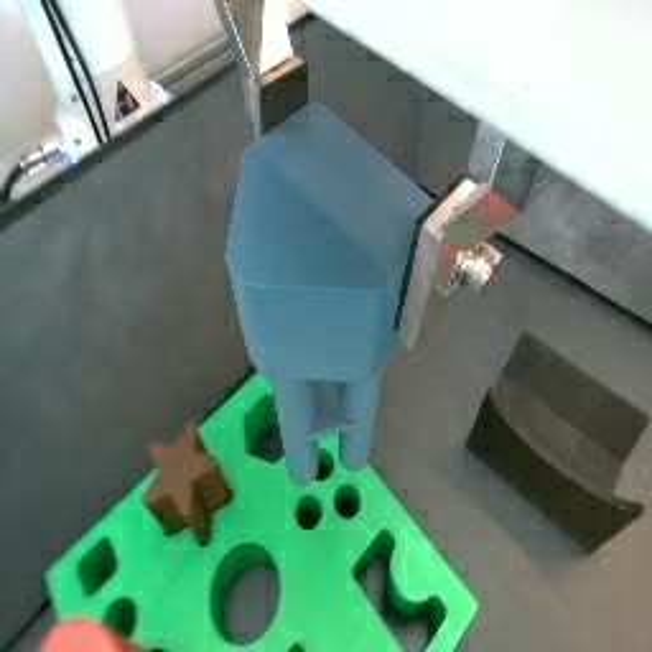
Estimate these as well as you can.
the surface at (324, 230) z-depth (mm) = 138
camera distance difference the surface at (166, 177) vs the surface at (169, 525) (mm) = 91
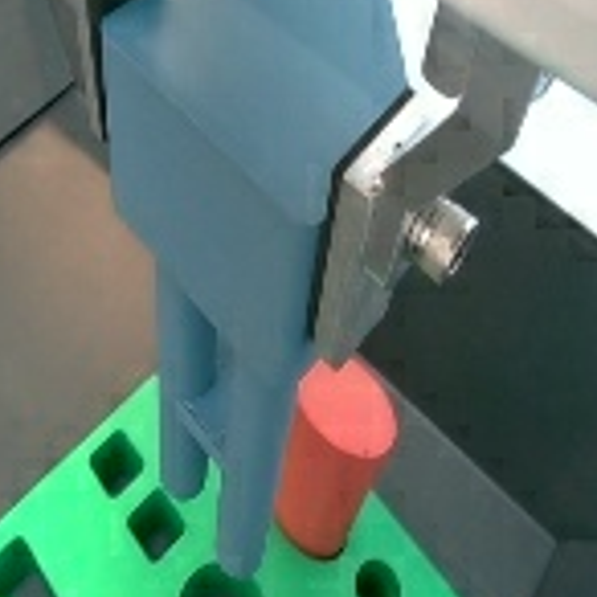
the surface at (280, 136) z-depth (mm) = 126
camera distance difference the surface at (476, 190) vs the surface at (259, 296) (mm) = 263
